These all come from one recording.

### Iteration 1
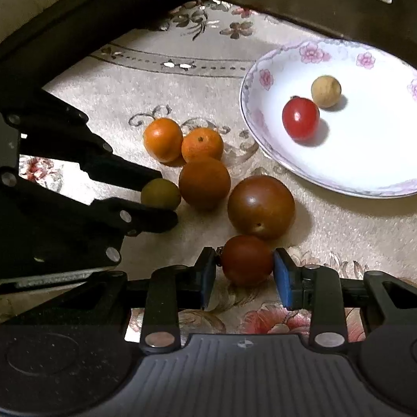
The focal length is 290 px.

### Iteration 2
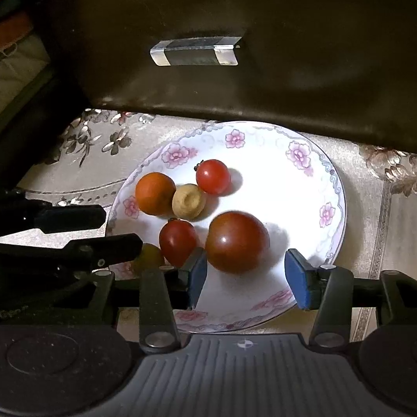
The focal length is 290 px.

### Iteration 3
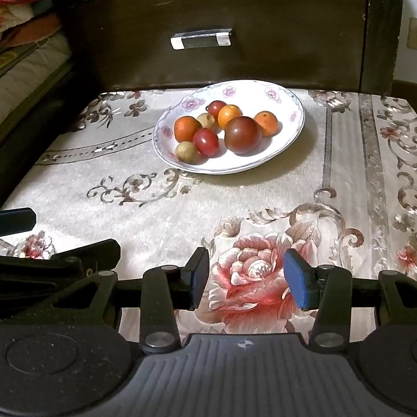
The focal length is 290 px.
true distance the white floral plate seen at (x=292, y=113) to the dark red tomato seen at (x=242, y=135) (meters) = 0.075
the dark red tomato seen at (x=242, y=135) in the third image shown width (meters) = 0.040
